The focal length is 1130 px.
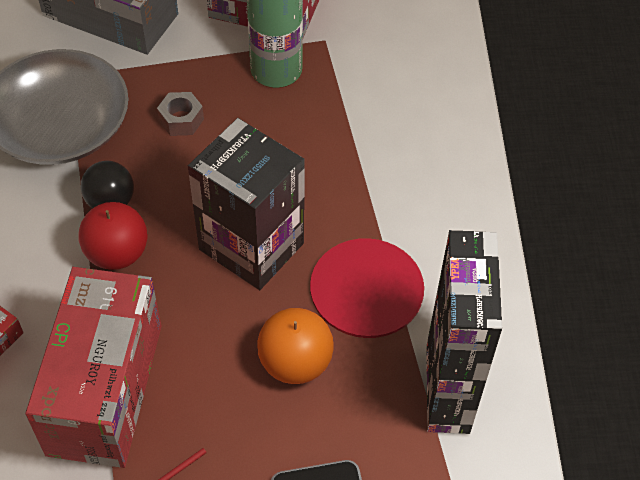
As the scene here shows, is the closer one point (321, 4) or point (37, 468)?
point (37, 468)

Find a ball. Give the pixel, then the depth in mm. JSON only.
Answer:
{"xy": [107, 184], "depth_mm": 1020}

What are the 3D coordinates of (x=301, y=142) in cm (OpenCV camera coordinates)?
(-1.8, -9.6, 110.7)

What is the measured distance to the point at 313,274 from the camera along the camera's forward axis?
1018 millimetres

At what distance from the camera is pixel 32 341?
0.983 meters

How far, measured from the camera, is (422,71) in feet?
3.823

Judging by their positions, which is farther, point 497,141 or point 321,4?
point 321,4

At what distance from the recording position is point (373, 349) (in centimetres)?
98.1

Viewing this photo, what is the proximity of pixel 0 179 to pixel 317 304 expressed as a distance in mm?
334

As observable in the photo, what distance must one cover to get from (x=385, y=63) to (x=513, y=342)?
1.125 feet

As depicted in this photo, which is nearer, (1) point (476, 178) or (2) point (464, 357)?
(2) point (464, 357)

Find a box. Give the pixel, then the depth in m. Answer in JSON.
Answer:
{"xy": [95, 367], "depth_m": 0.874}

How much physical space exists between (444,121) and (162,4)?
31.3 cm

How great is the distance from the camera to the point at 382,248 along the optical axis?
1035 millimetres

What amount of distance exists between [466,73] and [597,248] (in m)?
0.961

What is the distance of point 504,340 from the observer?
3.251 ft

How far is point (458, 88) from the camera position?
3.783 feet

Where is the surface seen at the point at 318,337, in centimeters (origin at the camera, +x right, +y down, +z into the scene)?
(-0.1, 8.0, 92.5)

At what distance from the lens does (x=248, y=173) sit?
0.924 meters
